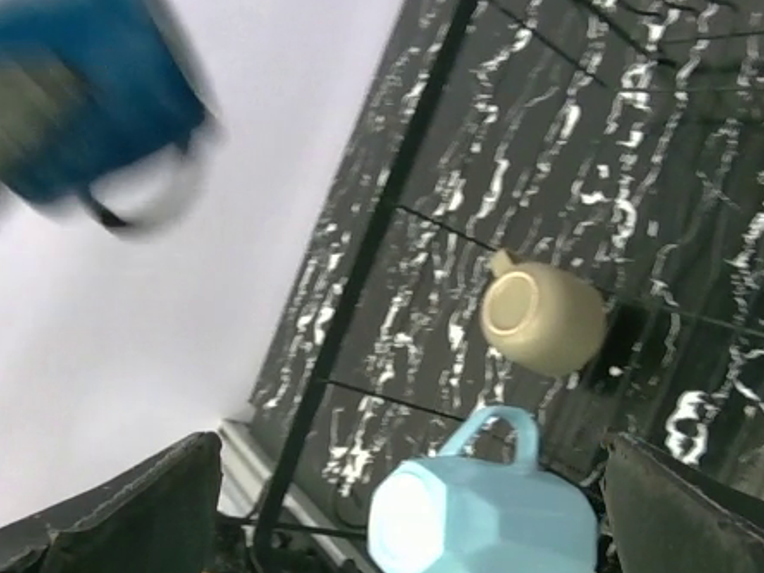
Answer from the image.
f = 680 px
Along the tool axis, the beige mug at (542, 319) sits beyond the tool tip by 19 centimetres.
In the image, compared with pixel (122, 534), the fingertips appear higher.
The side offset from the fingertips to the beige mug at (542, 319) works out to 8 centimetres to the right.
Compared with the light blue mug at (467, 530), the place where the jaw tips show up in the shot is higher.
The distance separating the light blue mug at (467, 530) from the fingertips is 19 centimetres.
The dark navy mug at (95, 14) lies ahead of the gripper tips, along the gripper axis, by 18 centimetres.
